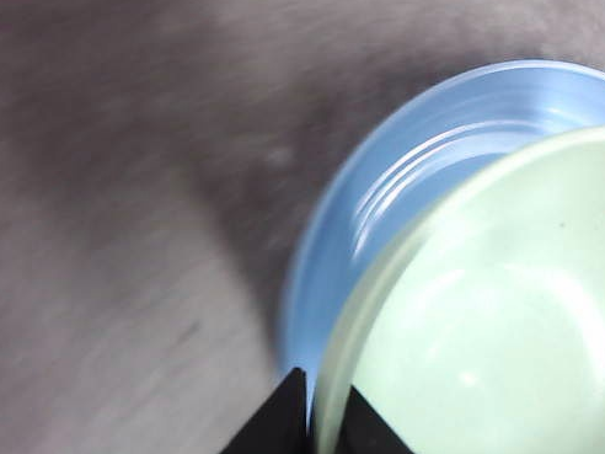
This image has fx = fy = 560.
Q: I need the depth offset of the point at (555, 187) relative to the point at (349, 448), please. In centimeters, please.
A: 5.8 centimeters
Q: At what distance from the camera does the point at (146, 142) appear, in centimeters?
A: 19.9 centimeters
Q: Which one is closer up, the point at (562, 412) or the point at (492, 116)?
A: the point at (562, 412)
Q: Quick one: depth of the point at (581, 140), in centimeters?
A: 12.3 centimeters
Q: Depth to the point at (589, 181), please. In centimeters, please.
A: 14.1 centimeters
